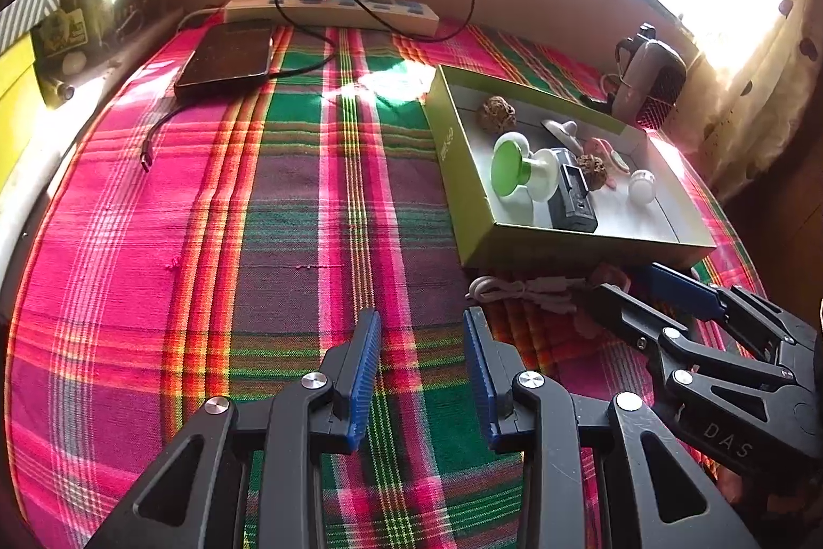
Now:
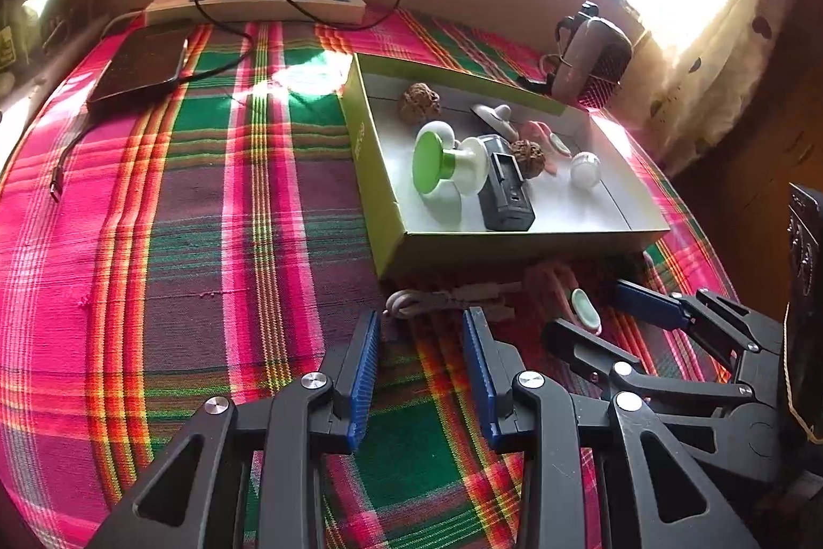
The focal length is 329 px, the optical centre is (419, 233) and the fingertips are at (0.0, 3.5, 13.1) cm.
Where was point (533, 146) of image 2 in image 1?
[596, 161]
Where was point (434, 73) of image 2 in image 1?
[507, 87]
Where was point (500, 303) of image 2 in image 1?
[566, 297]
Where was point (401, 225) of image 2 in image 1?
[490, 217]
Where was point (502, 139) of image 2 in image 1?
[569, 152]
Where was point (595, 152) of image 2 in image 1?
[651, 171]
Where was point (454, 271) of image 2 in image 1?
[528, 266]
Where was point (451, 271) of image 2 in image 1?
[526, 265]
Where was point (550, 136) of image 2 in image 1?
[612, 153]
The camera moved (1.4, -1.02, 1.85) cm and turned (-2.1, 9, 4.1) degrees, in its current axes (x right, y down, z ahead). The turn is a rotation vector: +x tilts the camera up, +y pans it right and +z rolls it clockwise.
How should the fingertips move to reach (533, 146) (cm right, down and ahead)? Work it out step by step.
Same point in image 1: (596, 161)
Lens distortion: too large to triangulate
Depth ≈ 21.5 cm
Right of the camera ≈ 7.9 cm
Down from the camera ≈ -6.1 cm
Offset = (right, down, depth) - fingertips = (7.9, -6.1, 21.5) - (0.0, 3.5, 13.1) = (7.9, -9.6, 8.4) cm
Between the fingers? no
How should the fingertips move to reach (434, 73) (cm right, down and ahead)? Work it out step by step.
Same point in image 1: (507, 87)
Lens distortion: too large to triangulate
Depth ≈ 21.7 cm
Right of the camera ≈ 1.0 cm
Down from the camera ≈ -11.5 cm
Offset = (right, down, depth) - fingertips = (1.0, -11.5, 21.7) - (0.0, 3.5, 13.1) = (1.0, -15.0, 8.6) cm
Between the fingers? no
